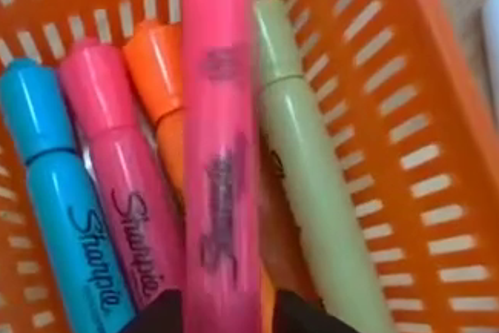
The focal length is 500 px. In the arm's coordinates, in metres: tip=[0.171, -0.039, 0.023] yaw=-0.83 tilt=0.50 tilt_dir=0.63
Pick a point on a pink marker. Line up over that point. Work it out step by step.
Pink marker: pixel (220, 211)
Where the gripper would land: (232, 315)
Error right in the picture: about -0.004 m
Error up in the picture: about 0.021 m
Picture right, in the arm's axes = (cos(yaw), sin(yaw)) = (cos(-0.83), sin(-0.83)) = (0.675, -0.738)
Picture up, in the arm's axes = (-sin(yaw), cos(yaw)) = (0.738, 0.675)
Move = error right * picture right + error up * picture up = -0.004 * (0.675, -0.738) + 0.021 * (0.738, 0.675) = (0.013, 0.017) m
Target = tip + move = (0.171, -0.039) + (0.013, 0.017) = (0.184, -0.022) m
Distance to move = sqrt(0.013^2 + 0.017^2) = 0.021 m
Lined up before the move (within 0.02 m)? 0.021 >= 0.02, so no
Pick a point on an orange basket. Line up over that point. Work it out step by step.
Orange basket: pixel (426, 178)
Where the gripper would land: (232, 315)
Error right in the picture: about 0.048 m
Error up in the picture: about 0.032 m
Picture right, in the arm's axes = (cos(yaw), sin(yaw)) = (cos(-0.83), sin(-0.83)) = (0.675, -0.738)
Picture up, in the arm's axes = (-sin(yaw), cos(yaw)) = (0.738, 0.675)
Move = error right * picture right + error up * picture up = 0.048 * (0.675, -0.738) + 0.032 * (0.738, 0.675) = (0.056, -0.014) m
Target = tip + move = (0.171, -0.039) + (0.056, -0.014) = (0.227, -0.053) m
Distance to move = sqrt(0.056^2 + (-0.014)^2) = 0.058 m
Lined up before the move (within 0.02 m)? 0.058 >= 0.02, so no
